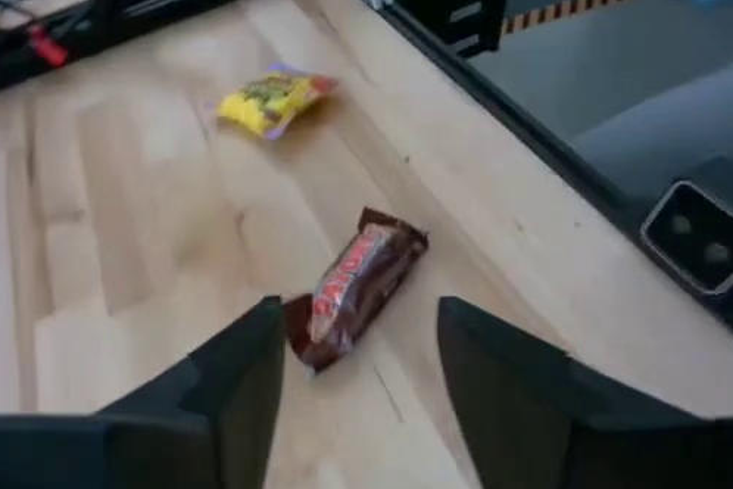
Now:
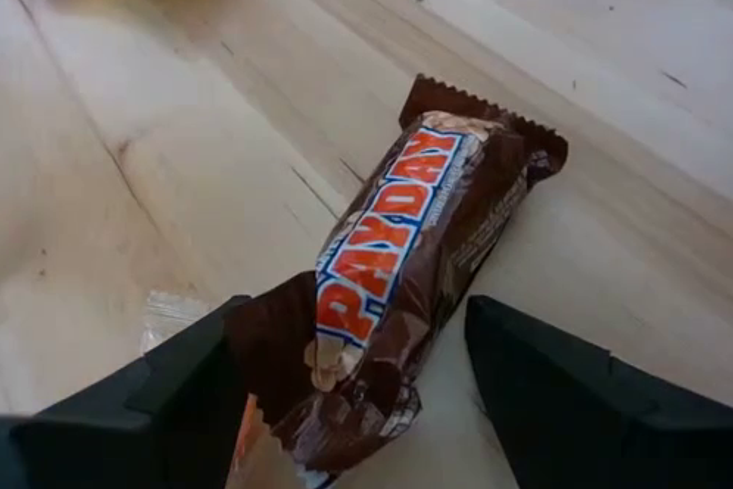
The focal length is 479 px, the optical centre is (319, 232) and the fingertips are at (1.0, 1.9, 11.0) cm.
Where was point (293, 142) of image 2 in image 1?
[320, 226]
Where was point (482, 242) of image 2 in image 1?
[384, 280]
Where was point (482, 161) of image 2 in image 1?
[385, 247]
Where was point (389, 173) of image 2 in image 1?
[349, 248]
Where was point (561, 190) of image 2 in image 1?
[432, 261]
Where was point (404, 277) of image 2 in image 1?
[346, 297]
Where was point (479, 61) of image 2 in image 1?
[419, 196]
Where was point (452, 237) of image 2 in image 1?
[369, 281]
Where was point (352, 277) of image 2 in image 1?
[327, 295]
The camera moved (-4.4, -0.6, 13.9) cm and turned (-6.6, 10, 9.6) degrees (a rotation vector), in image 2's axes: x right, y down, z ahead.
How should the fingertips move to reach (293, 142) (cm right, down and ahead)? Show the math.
Match in image 1: (320, 226)
Lens distortion: small
Corrected for the turn = (320, 226) rotated by (6.6, -10, -9.6) degrees = (230, 177)
Parallax in x = 230 - 293 = -63 px
Pixels from centre = 230 - 319 = -89 px
Depth = (focal length * move right - pixels from centre * move ahead) / parallax = (479 * (-4.4) - (-89) * 13.9) / (-63) = (-2107.6 - (-1237.1)) / (-63) = -870.5 / (-63) = 13.8 cm
Right of the camera = (x - centre x) * depth / focal length = (293 - 319) * 13.8 / 479 = -0.7 cm
Down from the camera = (y - centre y) * depth / focal length = (142 - 232) * 13.8 / 479 = -2.6 cm
From the fingertips = (right, down, depth) - fingertips = (-0.7, -2.6, 13.8) - (1.0, 1.9, 11.0) = (-1.7, -4.5, 2.8) cm
Between the fingers? no
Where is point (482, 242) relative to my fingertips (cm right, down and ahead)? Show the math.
Match in image 1: (384, 280)
Lens distortion: small
Corrected for the turn = (384, 280) rotated by (6.6, -10, -9.6) degrees = (303, 220)
Parallax in x = 303 - 482 = -179 px
Pixels from centre = 303 - 319 = -16 px
Depth = (focal length * move right - pixels from centre * move ahead) / parallax = (479 * (-4.4) - (-16) * 13.9) / (-179) = (-2107.6 - (-222.4)) / (-179) = -1885.2 / (-179) = 10.5 cm
Right of the camera = (x - centre x) * depth / focal length = (482 - 319) * 10.5 / 479 = 3.6 cm
Down from the camera = (y - centre y) * depth / focal length = (242 - 232) * 10.5 / 479 = 0.2 cm
From the fingertips = (right, down, depth) - fingertips = (3.6, 0.2, 10.5) - (1.0, 1.9, 11.0) = (2.6, -1.7, -0.5) cm
Between the fingers? maybe
